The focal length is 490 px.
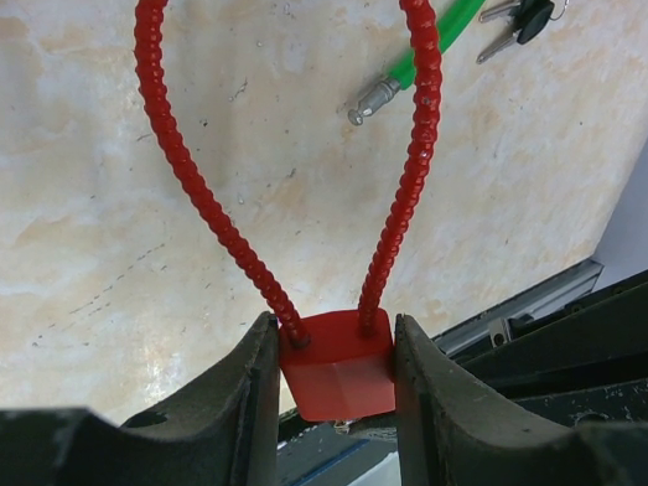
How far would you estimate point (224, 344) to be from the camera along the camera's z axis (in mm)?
279

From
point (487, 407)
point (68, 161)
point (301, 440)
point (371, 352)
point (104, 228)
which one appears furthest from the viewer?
point (301, 440)

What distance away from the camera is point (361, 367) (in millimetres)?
133

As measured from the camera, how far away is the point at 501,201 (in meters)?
0.420

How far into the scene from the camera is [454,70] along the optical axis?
0.299 meters

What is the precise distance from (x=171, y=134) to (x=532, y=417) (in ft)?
0.295

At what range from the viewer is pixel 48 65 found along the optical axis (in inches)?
6.51

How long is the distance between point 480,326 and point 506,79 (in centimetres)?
26.9

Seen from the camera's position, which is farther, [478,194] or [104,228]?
[478,194]

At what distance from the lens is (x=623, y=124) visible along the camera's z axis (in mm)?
524

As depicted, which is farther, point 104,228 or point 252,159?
point 252,159

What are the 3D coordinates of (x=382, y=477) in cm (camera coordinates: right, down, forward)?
(6.5, 26.1, 52.4)

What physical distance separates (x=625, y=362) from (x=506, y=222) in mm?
305

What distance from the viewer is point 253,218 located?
251 millimetres

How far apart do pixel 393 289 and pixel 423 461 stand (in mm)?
288

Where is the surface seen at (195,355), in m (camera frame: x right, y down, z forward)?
(-0.071, 0.062, 0.268)

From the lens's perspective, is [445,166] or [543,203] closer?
[445,166]

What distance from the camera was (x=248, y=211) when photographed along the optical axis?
247 mm

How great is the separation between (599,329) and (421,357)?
0.302ft

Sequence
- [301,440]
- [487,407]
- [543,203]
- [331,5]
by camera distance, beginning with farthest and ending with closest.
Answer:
[543,203] > [301,440] > [331,5] > [487,407]

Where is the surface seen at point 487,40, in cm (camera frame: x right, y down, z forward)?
(10.4, -12.8, 30.7)

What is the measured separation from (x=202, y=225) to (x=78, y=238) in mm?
55

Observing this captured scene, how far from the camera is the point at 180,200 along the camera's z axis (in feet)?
0.720
